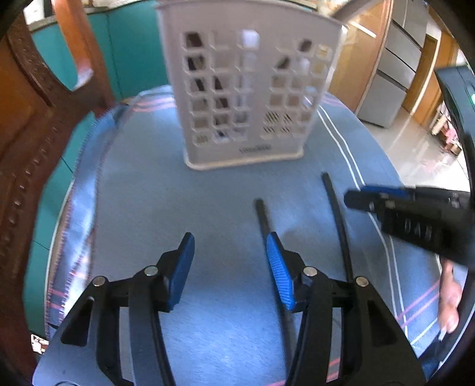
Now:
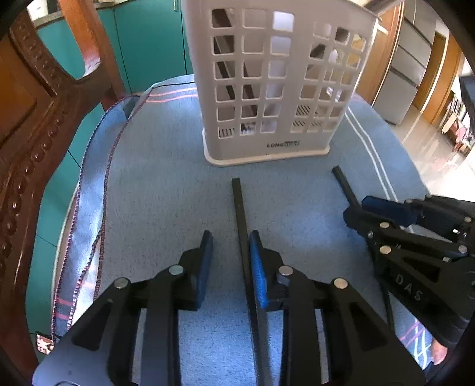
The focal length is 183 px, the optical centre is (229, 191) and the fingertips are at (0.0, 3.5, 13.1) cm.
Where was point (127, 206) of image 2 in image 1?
[116, 206]
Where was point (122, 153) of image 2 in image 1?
[111, 158]
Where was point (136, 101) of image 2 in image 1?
[124, 109]
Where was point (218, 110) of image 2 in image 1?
[192, 120]
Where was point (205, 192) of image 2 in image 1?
[186, 194]
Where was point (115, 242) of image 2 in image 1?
[106, 238]
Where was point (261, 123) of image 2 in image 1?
[234, 131]
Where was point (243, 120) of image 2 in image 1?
[216, 128]
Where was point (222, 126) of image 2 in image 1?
[197, 134]
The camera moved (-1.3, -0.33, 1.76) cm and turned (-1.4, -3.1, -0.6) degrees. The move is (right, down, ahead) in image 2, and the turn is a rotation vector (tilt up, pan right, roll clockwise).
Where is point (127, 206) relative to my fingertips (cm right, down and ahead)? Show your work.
Match in image 1: (116, 206)
Lens distortion: too large to triangulate
Estimated depth ≈ 13.3 cm
Right of the camera ≈ -8.4 cm
Down from the camera ≈ 1.2 cm
From the fingertips = (right, down, depth) − fingertips = (-8.4, 1.2, 13.3) − (0.0, 3.5, 13.1) = (-8.4, -2.3, 0.2) cm
Would the fingertips close on that exact spot? no
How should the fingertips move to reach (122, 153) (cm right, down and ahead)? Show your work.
Match in image 1: (111, 158)
Lens distortion: too large to triangulate
Estimated depth ≈ 15.8 cm
Right of the camera ≈ -10.7 cm
Down from the camera ≈ -3.8 cm
From the fingertips = (right, down, depth) − fingertips = (-10.7, -3.8, 15.8) − (0.0, 3.5, 13.1) = (-10.7, -7.3, 2.7) cm
Would the fingertips close on that exact spot? no
